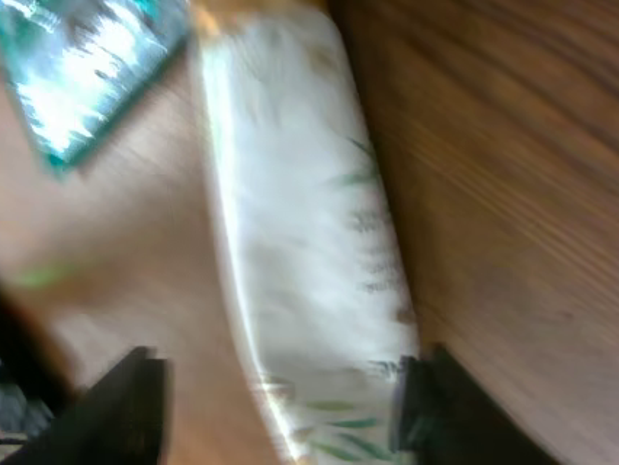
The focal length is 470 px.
[INFO] the green packet sideways correction: 9.0 centimetres left
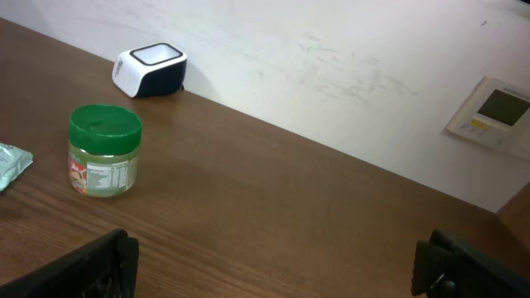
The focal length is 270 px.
[INFO] the green packet sideways correction: 24.9 centimetres left
